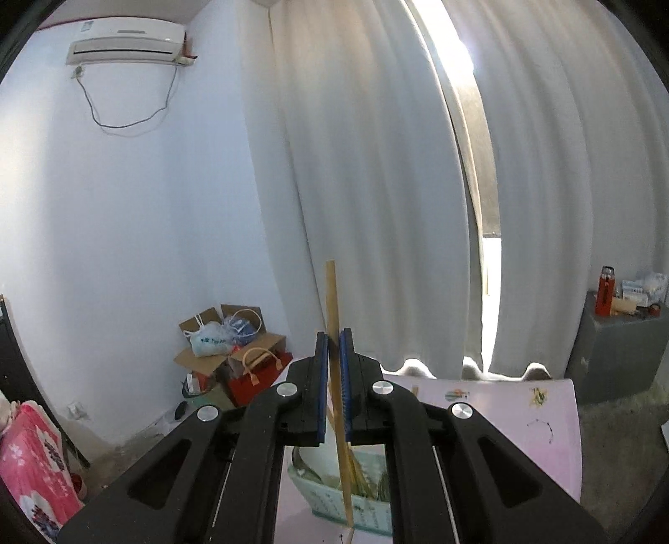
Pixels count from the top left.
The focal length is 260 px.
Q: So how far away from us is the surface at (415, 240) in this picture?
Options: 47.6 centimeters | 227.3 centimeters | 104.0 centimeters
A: 104.0 centimeters
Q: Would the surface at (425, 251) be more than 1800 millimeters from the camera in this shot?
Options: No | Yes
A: No
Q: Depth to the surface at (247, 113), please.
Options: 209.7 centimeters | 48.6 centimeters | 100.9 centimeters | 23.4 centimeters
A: 100.9 centimeters
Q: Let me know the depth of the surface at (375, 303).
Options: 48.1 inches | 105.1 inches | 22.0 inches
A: 48.1 inches
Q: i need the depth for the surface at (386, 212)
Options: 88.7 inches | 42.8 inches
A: 42.8 inches
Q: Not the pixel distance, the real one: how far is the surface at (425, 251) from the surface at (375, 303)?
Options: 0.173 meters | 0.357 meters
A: 0.357 meters
